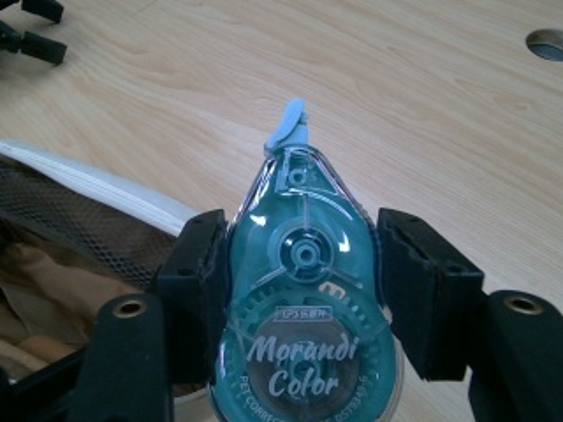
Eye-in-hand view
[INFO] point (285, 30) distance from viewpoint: 41.8 cm
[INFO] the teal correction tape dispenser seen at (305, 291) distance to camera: 8.1 cm
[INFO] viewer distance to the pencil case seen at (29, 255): 27.5 cm
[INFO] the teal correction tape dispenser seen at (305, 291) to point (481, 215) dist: 26.0 cm
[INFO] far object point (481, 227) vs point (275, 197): point (481, 227)
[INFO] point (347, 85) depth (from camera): 37.0 cm
